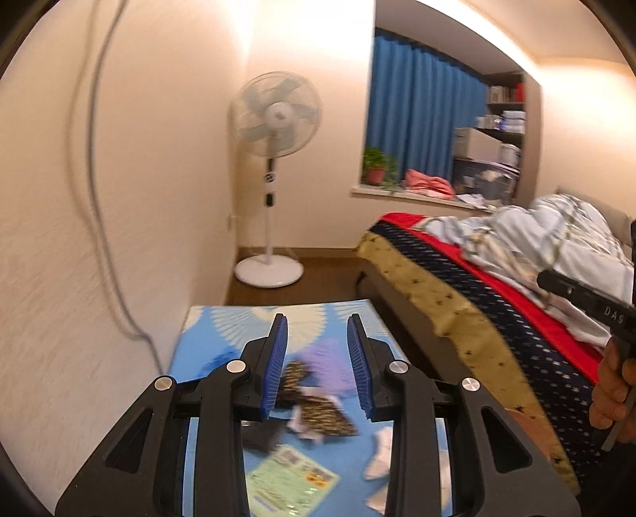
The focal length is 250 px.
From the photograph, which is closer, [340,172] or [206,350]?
[206,350]

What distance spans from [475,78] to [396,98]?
1288 mm

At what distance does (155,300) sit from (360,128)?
1.475 meters

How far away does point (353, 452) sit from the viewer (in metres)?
0.273

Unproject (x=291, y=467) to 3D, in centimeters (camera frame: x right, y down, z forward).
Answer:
(-3.6, 28.1, 24.3)

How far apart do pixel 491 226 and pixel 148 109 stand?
956 millimetres

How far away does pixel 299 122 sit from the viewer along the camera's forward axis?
1.045 m

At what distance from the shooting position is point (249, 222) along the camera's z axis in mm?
1484

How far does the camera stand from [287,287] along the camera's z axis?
1.313m

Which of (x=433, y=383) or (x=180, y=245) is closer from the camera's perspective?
(x=433, y=383)

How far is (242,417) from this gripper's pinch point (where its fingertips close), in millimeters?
71

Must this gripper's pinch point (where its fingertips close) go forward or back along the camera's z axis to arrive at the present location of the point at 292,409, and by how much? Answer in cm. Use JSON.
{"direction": "forward", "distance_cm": 20.1}

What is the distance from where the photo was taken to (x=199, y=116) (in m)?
0.502

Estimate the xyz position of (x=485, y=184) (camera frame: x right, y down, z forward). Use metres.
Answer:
(1.588, -0.715, 1.849)

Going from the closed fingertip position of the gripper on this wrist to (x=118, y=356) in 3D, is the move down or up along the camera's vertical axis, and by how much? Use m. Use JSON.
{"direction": "down", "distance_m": 0.084}

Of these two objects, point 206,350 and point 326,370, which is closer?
point 326,370

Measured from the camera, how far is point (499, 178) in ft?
5.750

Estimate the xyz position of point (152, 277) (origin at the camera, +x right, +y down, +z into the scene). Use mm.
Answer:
(-272, 29, 336)

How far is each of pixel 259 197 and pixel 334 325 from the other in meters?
1.107

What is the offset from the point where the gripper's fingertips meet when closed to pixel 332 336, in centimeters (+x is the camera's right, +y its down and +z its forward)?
(3.2, 13.1, 38.4)

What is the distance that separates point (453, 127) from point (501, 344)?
2.509 metres

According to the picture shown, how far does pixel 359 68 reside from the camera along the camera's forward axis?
1.201 meters

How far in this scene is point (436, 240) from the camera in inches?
31.98

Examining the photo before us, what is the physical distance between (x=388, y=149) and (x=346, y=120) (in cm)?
88.6

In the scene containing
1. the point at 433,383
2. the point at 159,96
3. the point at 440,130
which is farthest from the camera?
the point at 440,130

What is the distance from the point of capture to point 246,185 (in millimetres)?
1383

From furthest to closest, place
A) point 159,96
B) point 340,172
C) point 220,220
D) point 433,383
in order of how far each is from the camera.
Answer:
point 340,172 > point 220,220 > point 159,96 > point 433,383
